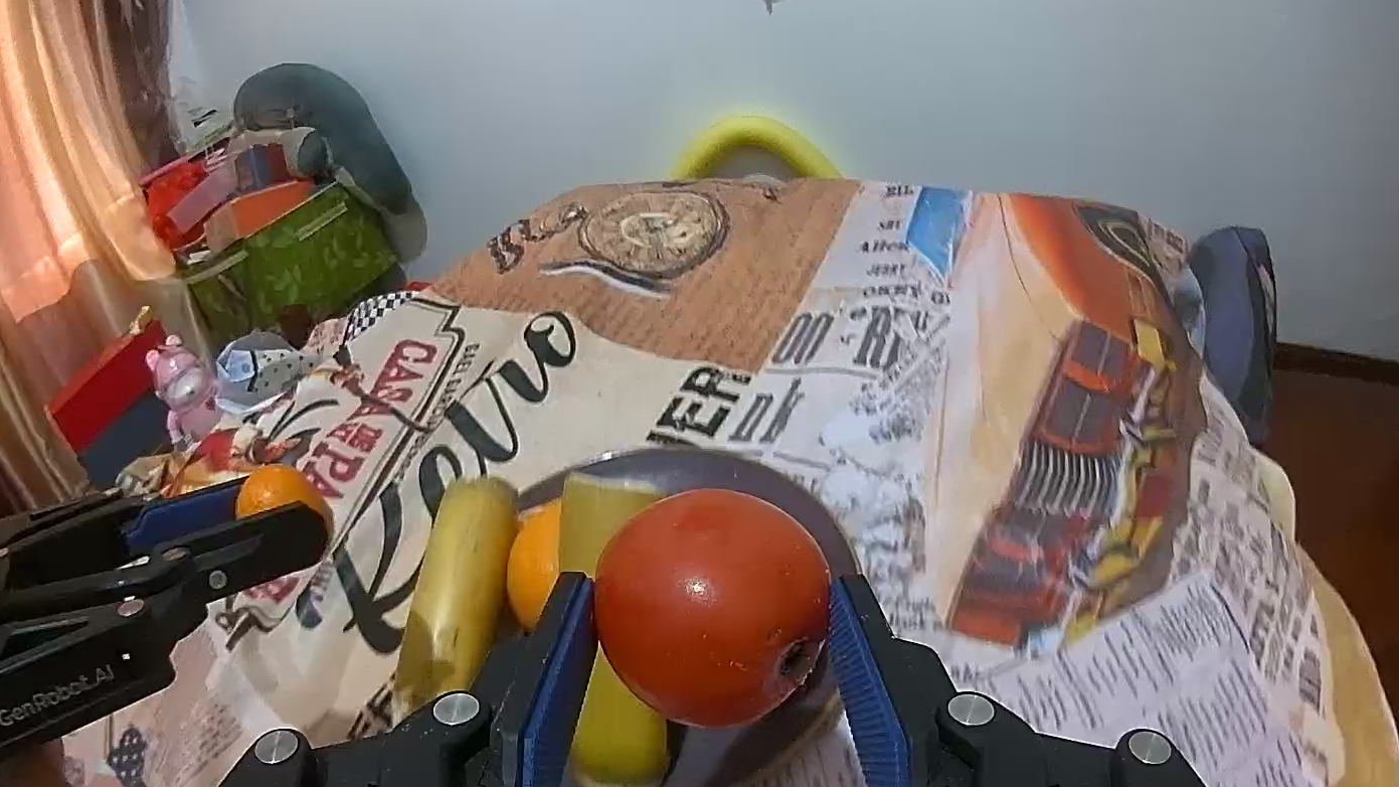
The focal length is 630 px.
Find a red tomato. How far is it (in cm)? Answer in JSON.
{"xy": [711, 584], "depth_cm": 10.6}
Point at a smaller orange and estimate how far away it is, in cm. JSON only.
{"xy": [275, 484], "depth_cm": 15.1}
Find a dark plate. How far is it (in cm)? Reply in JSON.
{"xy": [716, 761], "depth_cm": 20.3}
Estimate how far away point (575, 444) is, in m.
0.374
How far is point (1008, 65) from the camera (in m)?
0.937
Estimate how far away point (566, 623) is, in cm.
10.1
